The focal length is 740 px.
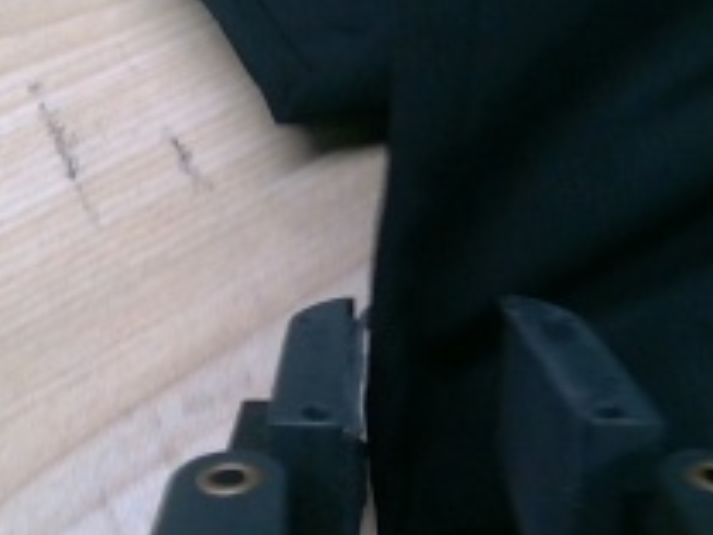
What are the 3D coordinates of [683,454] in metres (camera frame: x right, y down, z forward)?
(0.032, 0.018, 0.070)

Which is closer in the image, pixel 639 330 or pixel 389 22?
pixel 639 330

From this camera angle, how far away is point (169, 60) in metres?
0.164

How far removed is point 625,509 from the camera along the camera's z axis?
0.071 meters

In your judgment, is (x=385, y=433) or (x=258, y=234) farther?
(x=258, y=234)

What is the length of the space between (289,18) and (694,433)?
0.108 metres

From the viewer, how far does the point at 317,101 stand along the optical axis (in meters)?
0.140

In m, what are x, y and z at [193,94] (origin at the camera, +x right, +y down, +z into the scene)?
(-0.034, -0.036, 0.158)

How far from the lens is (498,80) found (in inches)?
4.88

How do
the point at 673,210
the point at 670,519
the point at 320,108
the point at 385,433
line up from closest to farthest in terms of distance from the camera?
the point at 670,519, the point at 385,433, the point at 673,210, the point at 320,108

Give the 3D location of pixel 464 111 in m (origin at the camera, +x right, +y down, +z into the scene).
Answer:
(0.017, -0.025, 0.121)

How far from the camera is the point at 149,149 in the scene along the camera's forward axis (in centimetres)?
15.2

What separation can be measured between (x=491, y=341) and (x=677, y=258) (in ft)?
0.117

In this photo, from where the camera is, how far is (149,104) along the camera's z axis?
0.518 ft

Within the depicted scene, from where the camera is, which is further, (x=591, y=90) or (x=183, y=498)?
(x=591, y=90)

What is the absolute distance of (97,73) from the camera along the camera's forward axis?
0.538 feet

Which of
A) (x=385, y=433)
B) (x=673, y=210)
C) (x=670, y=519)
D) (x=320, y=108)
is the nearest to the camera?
(x=670, y=519)

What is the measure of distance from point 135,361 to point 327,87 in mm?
60

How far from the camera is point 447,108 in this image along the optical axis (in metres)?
0.121

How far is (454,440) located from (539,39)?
7.0cm

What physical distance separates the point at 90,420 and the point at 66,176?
53 millimetres

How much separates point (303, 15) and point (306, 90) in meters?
0.022

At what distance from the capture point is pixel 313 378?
0.082 m
